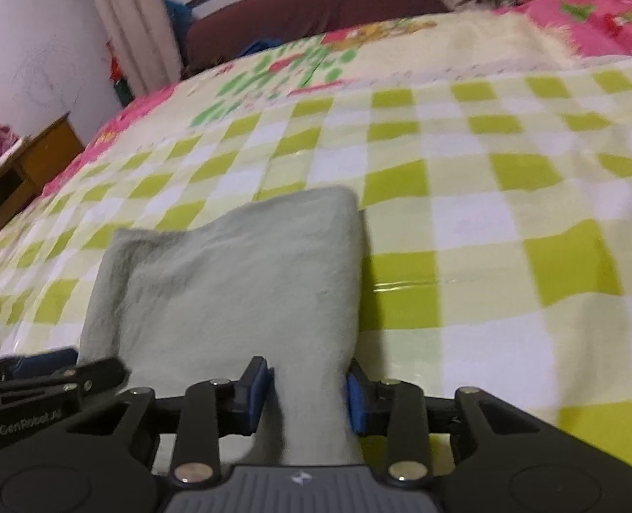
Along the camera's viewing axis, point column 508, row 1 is 1299 millimeters out.
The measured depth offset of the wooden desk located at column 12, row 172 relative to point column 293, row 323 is 995 millimeters.
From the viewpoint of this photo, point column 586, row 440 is 109 millimeters away.
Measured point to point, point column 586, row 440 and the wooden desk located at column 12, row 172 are 1838 millimeters apart.
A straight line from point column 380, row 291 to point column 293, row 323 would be 71 millimeters long.
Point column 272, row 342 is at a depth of 154 millimeters.
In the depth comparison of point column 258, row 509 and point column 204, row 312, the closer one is point column 258, row 509.
